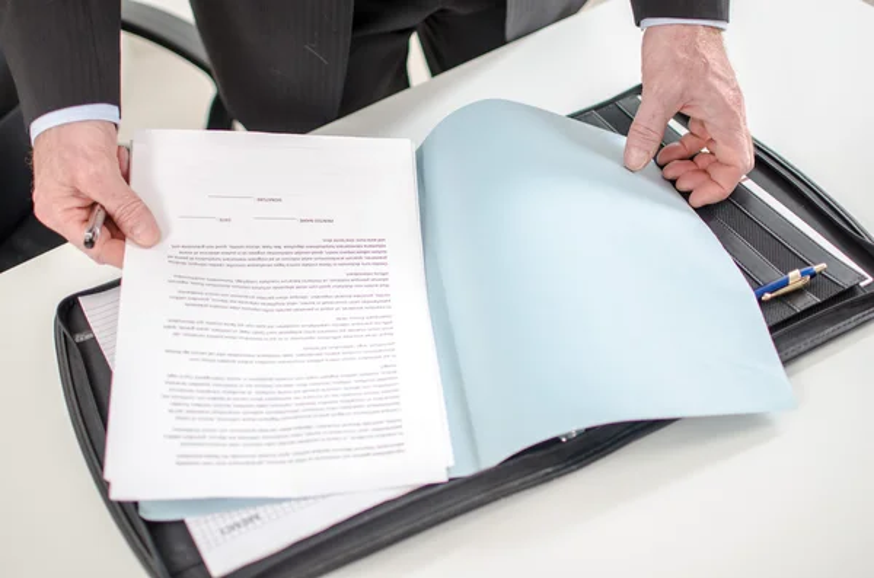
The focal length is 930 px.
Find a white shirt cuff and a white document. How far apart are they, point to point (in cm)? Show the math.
White shirt cuff: pixel (75, 117), depth ≈ 68.9 cm
White document: pixel (274, 323), depth ≈ 65.1 cm
Gap across the image ≈ 21.7 cm
Depth gap = 68.9 - 65.1 = 3.8 cm
Total distance = sqrt(gap across the image^2 + depth gap^2) = sqrt(21.7^2 + 3.8^2) = 22.0 cm
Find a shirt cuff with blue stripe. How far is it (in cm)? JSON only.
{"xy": [682, 22], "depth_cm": 76.8}
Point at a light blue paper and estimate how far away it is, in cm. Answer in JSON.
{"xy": [568, 293], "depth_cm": 64.4}
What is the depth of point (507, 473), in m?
0.624
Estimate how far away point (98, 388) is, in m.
0.660
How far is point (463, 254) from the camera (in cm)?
69.2
